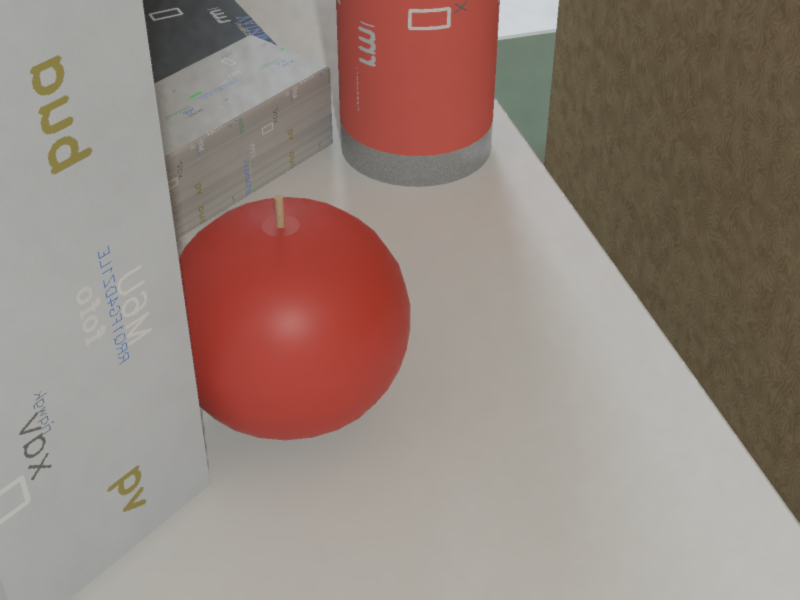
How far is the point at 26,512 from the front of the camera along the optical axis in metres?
0.32

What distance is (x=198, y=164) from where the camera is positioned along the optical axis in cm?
46.9

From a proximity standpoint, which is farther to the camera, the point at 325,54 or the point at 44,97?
the point at 325,54

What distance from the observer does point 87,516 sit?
13.22 inches

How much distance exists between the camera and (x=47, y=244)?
28.3cm

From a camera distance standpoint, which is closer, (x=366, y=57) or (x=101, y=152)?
(x=101, y=152)

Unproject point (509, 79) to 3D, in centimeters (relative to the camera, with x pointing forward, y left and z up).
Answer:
(208.8, -18.7, 37.6)

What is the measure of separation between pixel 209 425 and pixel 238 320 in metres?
0.06

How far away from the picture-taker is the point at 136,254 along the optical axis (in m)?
0.31

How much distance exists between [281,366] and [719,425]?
0.15m

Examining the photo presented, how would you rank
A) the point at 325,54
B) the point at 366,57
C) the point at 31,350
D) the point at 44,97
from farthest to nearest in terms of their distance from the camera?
the point at 325,54 > the point at 366,57 > the point at 31,350 > the point at 44,97

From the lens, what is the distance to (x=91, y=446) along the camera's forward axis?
12.80 inches

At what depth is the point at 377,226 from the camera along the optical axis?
48.5 centimetres

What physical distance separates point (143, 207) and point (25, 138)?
4.4cm

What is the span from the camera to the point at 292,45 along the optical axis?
604mm

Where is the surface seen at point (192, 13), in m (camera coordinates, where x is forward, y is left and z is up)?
(0.589, 0.100, 0.138)

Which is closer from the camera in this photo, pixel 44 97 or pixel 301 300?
pixel 44 97

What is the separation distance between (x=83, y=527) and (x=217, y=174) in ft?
0.60

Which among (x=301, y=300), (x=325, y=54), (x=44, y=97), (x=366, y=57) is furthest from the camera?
(x=325, y=54)

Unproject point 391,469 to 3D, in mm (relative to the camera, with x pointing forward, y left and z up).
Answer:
(384, 3, -53)

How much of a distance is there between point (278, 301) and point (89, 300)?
2.45 inches

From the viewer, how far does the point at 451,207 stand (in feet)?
1.63

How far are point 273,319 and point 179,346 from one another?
0.091 feet
